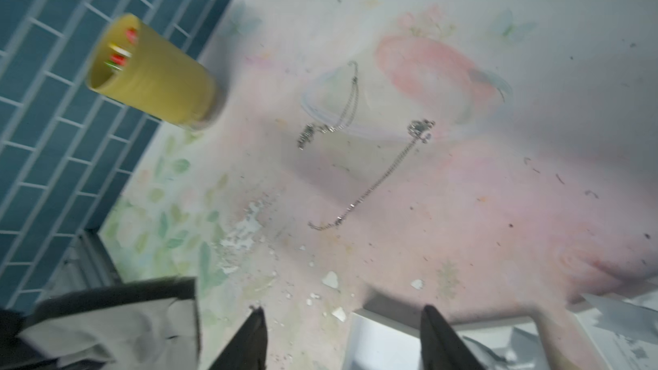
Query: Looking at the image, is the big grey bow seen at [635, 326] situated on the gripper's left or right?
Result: Confirmed: right.
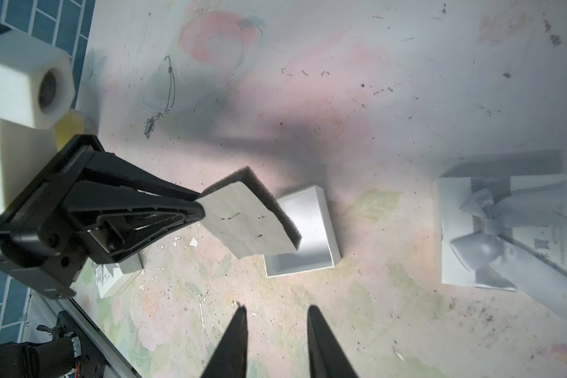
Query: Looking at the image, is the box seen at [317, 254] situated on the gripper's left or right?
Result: Confirmed: right.
